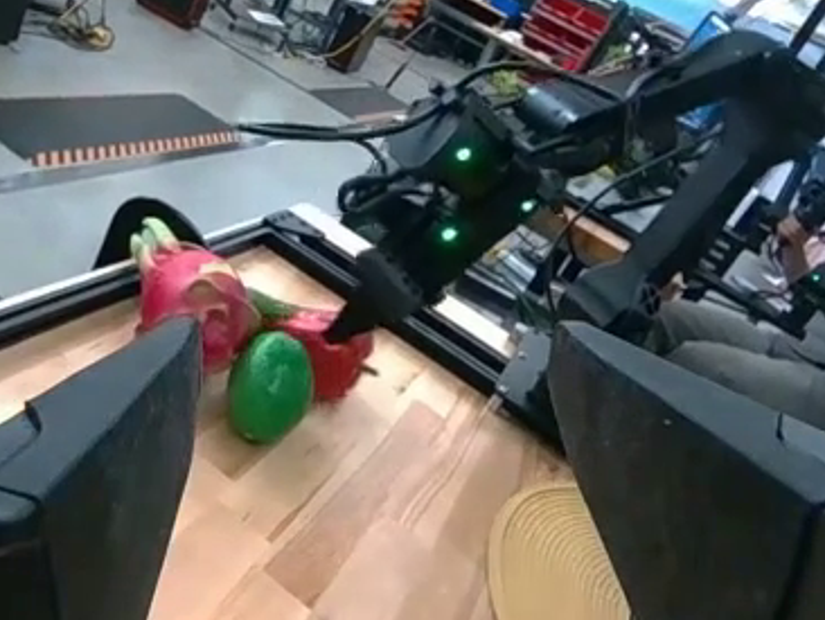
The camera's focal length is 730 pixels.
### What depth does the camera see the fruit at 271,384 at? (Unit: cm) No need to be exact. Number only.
54

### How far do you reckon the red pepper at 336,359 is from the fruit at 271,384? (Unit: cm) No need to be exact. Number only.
8

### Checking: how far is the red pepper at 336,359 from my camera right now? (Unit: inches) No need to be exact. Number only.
24

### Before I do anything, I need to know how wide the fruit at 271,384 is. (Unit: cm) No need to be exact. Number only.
6

